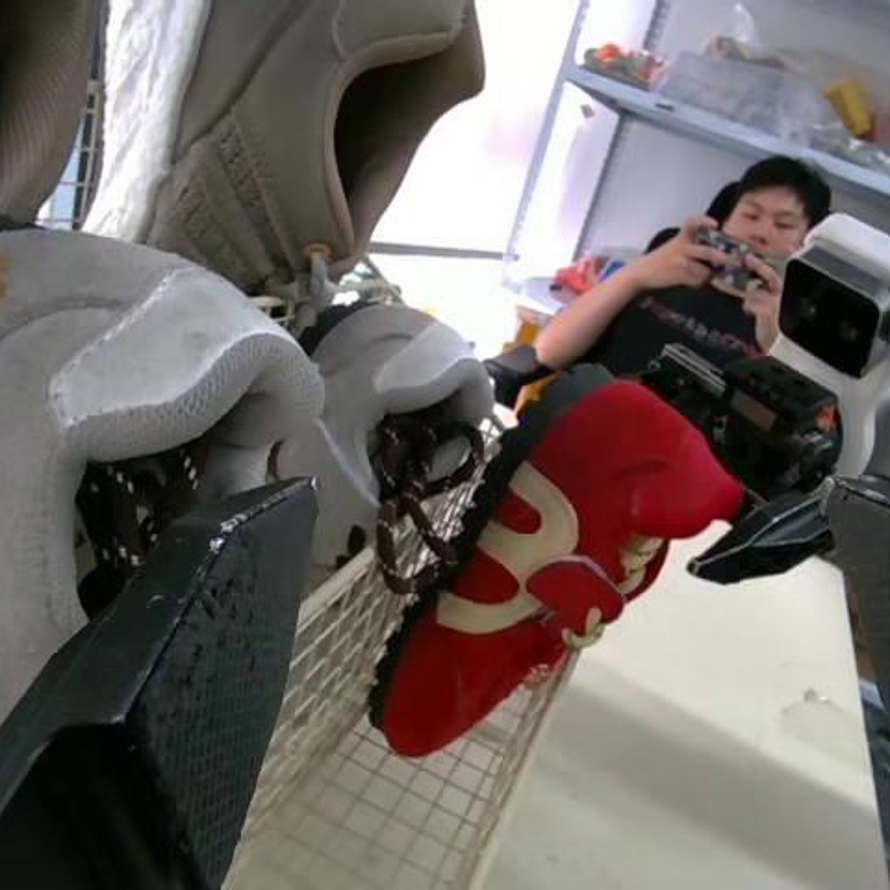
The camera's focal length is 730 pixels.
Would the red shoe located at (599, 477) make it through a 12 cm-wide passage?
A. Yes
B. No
A. Yes

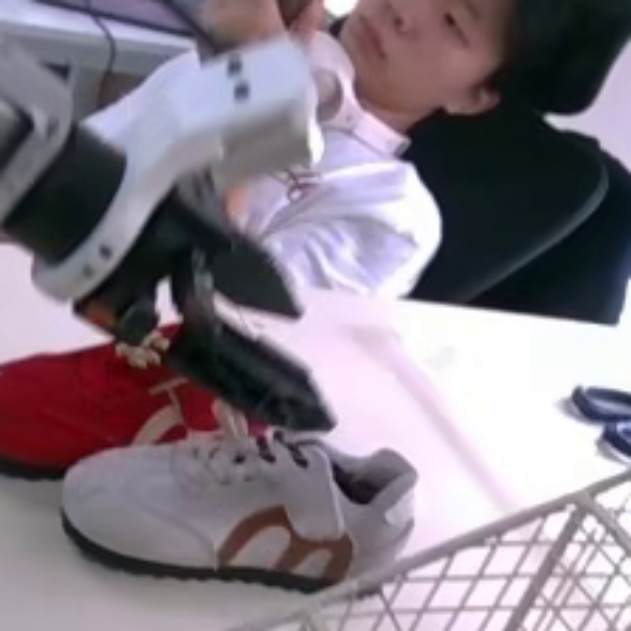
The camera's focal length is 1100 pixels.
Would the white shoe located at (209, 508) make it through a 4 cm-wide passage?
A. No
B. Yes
A. No

